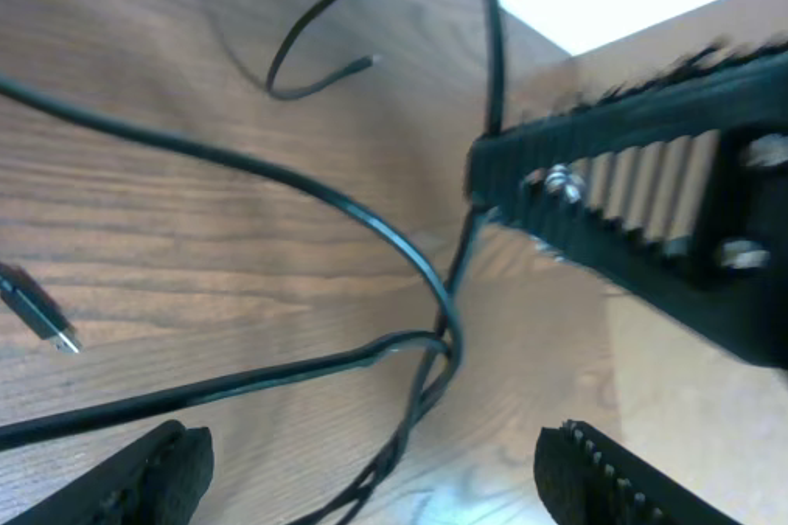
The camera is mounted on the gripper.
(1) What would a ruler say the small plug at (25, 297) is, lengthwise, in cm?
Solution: 4.8
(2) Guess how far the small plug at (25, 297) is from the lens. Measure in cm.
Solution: 23.5
